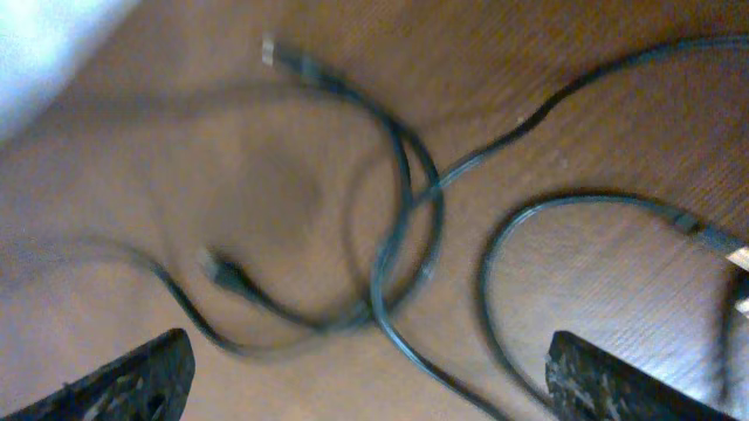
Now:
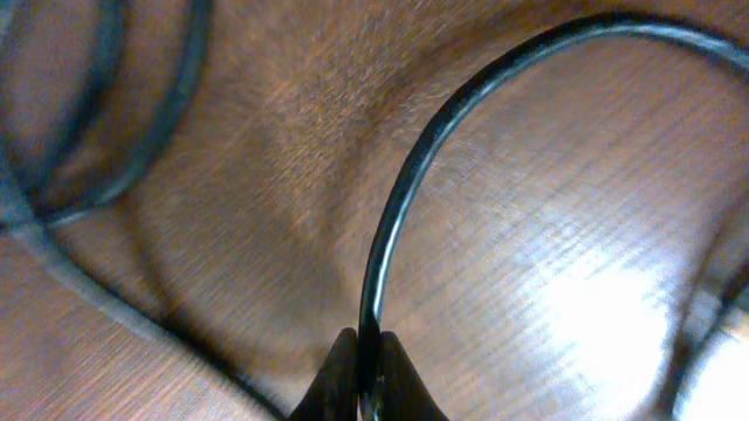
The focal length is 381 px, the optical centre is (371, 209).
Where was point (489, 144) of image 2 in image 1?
[574, 289]
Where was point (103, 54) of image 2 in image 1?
[391, 249]
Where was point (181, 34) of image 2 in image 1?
[426, 240]
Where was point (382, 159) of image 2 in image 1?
[519, 297]
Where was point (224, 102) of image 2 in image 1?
[443, 269]
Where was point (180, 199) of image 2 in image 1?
[419, 315]
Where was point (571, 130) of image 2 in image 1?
[616, 283]
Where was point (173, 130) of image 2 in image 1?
[419, 282]
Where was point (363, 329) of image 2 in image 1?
on the gripper
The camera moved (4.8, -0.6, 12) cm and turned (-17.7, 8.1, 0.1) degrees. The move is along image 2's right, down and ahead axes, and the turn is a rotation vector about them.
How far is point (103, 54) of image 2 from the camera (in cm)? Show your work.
Same point in image 1: (391, 249)
Lens distortion: small
Corrected for the turn = (391, 249) rotated by (17.7, -8.1, -0.1) degrees = (336, 130)
Disparity in x = 336 - 103 = 233 px
Pixels from centre = 336 - 371 = -35 px
Depth = (focal length × move right - pixels from centre × move ahead) / disparity = (381 × 4.8 - (-35) × 12) / 233 = (1828.8 - (-420)) / 233 = 2248.8 / 233 = 9.7 cm
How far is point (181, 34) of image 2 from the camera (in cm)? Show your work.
Same point in image 1: (426, 240)
Lens distortion: small
Corrected for the turn = (426, 240) rotated by (17.7, -8.1, -0.1) degrees = (372, 121)
Disparity in x = 372 - 181 = 191 px
Pixels from centre = 372 - 371 = 1 px
Depth = (focal length × move right - pixels from centre × move ahead) / disparity = (381 × 4.8 - 1 × 12) / 191 = (1828.8 - 12) / 191 = 1816.8 / 191 = 9.5 cm
